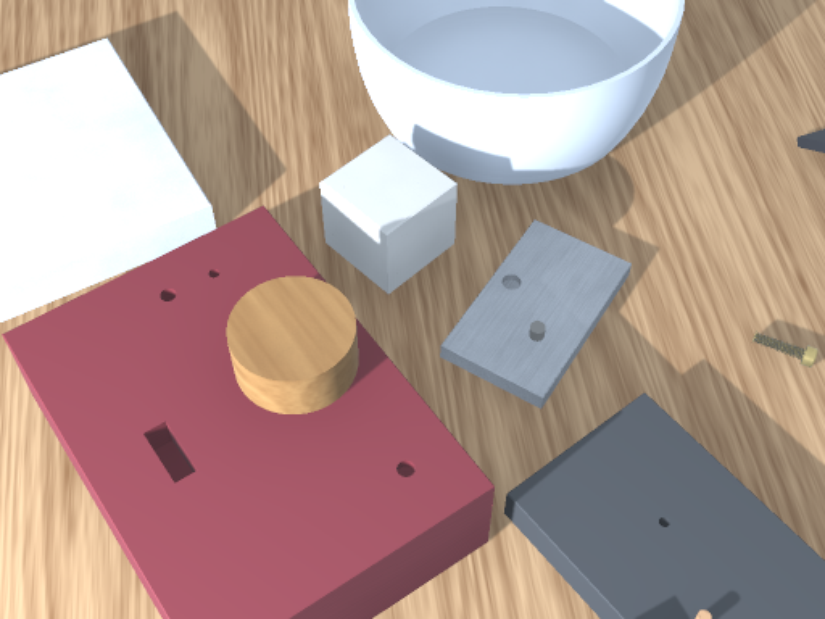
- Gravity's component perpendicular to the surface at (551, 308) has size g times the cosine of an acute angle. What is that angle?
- approximately 0 deg
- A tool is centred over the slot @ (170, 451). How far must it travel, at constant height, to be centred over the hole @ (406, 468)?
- approximately 9.2 cm
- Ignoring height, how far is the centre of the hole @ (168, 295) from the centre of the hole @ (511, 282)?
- approximately 15.7 cm
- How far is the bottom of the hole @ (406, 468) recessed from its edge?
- approximately 0.5 cm
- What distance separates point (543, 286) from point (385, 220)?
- approximately 8.4 cm
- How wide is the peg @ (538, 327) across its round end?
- approximately 0.7 cm
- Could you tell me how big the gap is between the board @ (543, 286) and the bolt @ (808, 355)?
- approximately 6.6 cm
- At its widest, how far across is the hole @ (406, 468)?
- approximately 0.7 cm
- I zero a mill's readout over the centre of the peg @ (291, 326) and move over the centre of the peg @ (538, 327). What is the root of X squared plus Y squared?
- approximately 11.3 cm
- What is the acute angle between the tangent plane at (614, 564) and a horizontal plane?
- approximately 0 deg
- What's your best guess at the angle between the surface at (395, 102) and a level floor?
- approximately 83 deg
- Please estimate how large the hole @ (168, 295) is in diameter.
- approximately 0.7 cm
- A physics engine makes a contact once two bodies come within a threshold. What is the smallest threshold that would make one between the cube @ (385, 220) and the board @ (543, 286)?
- approximately 2.9 cm
